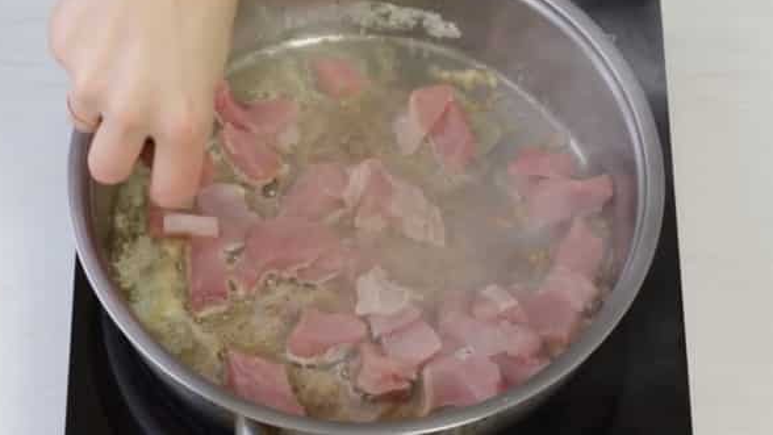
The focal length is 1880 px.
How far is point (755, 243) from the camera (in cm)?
78.0
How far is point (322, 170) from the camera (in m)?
0.787
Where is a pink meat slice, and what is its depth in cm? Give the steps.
Location: (281, 249)
Edges: (233, 270), (329, 229)
Span in pixels = sqrt((329 - 233)^2 + (270 - 229)^2) = 104 px
Physical span ≈ 4.2 cm
Depth = focal length * physical span / span in pixels = 1880 * 4.2 / 104 = 75.9 cm
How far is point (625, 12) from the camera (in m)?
0.816
